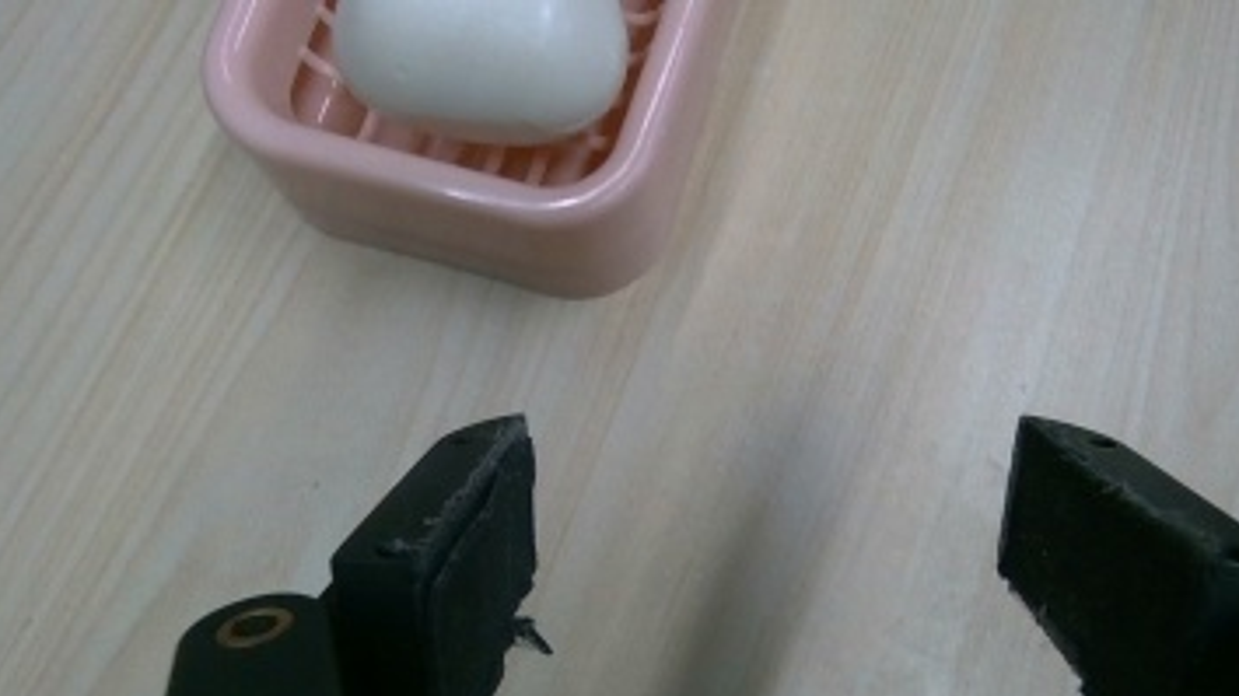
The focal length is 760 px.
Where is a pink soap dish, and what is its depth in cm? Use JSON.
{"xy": [547, 218], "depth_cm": 13.2}
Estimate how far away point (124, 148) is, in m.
0.165
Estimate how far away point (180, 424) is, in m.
0.154
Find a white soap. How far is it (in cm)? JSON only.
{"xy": [498, 71], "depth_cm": 12.5}
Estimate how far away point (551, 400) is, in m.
0.158
